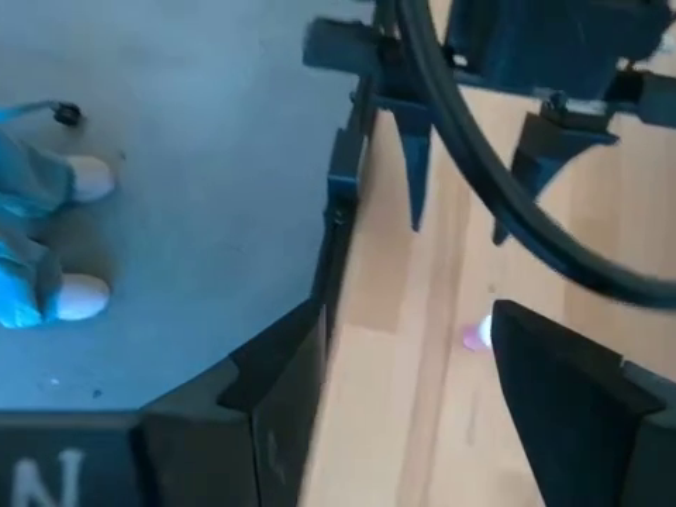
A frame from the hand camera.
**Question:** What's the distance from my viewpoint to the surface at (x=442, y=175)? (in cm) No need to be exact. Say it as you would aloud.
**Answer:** Forty-two centimetres

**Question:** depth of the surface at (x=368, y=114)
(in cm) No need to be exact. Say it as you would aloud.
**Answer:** Forty-three centimetres

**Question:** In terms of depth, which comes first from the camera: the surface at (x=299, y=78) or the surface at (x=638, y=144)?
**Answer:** The surface at (x=638, y=144)

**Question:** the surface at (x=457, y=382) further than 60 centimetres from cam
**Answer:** Nope

